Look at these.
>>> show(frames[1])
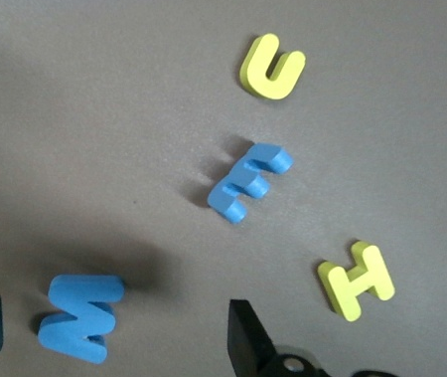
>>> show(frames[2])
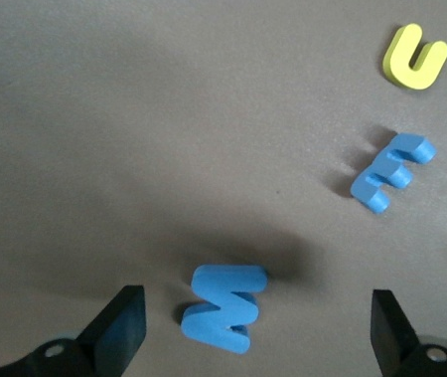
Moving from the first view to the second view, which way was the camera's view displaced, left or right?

left

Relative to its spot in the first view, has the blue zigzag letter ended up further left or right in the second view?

right

